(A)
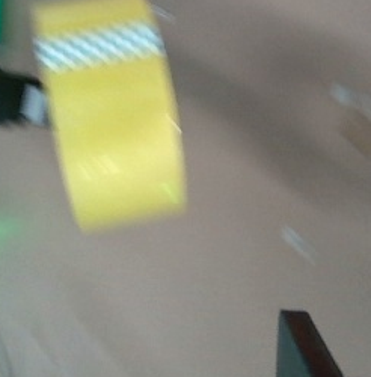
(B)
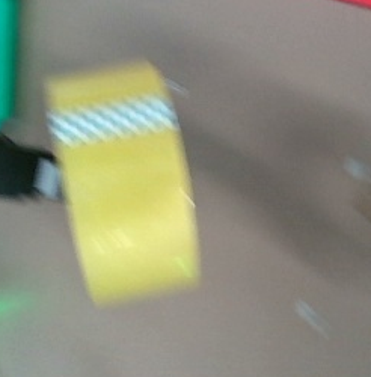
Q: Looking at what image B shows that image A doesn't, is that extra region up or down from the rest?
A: up
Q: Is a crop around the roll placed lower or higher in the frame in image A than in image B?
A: higher
